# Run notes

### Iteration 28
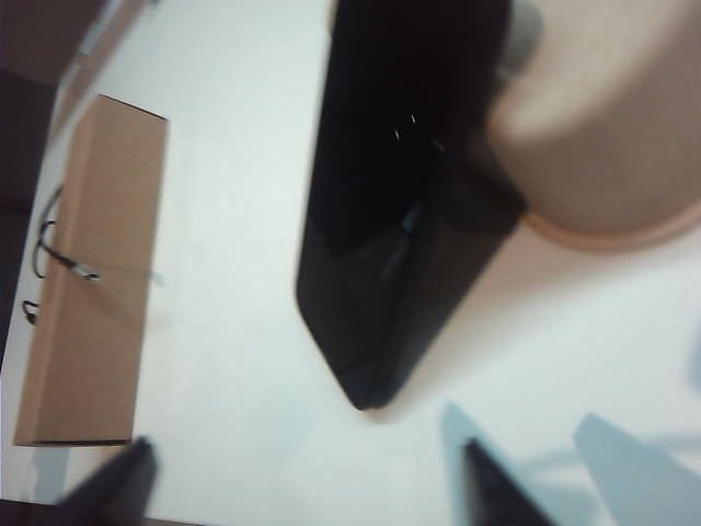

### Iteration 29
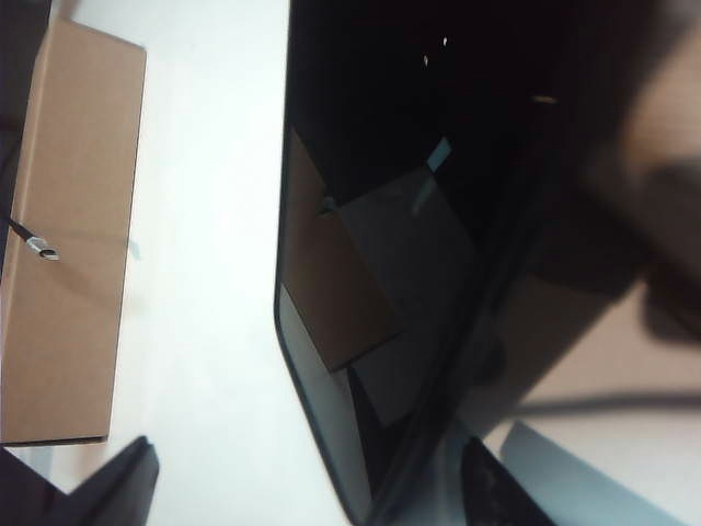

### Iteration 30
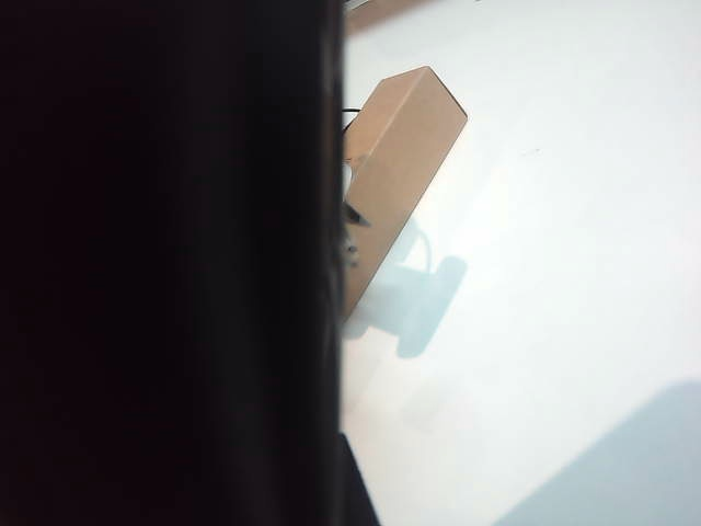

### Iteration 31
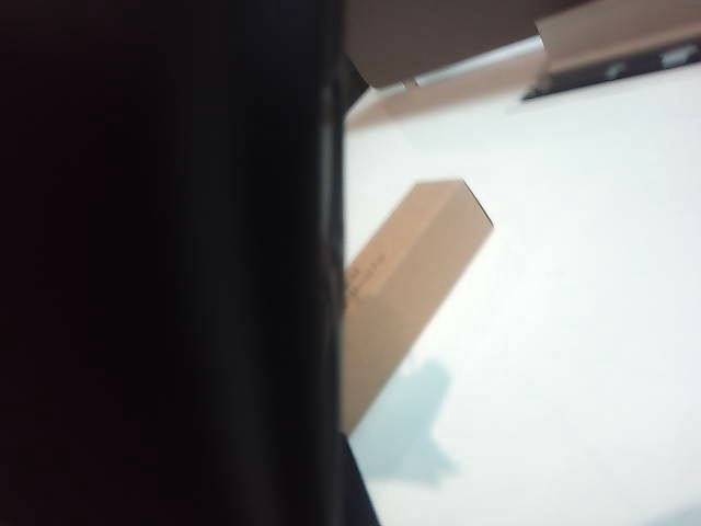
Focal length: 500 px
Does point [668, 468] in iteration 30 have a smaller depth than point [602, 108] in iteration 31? yes
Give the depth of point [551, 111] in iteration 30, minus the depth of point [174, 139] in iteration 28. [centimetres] -7.5
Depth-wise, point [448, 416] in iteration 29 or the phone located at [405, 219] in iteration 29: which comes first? point [448, 416] in iteration 29
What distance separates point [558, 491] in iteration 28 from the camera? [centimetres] 14.9
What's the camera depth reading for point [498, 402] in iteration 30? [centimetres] 27.5
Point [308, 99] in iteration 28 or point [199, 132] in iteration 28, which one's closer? point [308, 99] in iteration 28
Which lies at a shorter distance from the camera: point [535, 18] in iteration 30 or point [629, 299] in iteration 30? point [629, 299] in iteration 30
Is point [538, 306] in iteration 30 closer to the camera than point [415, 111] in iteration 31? yes
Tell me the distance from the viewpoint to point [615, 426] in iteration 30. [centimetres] 22.9
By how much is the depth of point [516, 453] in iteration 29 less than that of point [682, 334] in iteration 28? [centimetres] 2.1
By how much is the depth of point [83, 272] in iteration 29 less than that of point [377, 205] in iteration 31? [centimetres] 35.6
